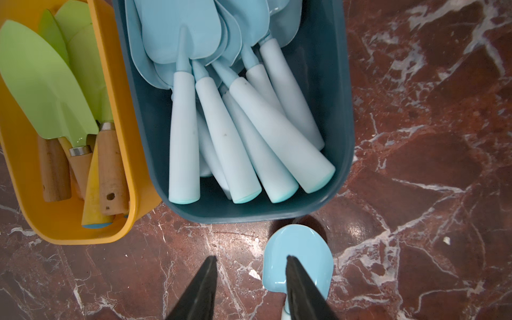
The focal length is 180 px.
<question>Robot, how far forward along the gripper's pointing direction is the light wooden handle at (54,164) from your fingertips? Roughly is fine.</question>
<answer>11 centimetres.</answer>
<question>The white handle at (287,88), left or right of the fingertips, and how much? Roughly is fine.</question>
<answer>3 centimetres to the right.</answer>
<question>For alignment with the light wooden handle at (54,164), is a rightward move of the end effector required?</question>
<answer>Nope.</answer>
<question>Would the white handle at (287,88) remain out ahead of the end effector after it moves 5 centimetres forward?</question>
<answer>Yep.</answer>
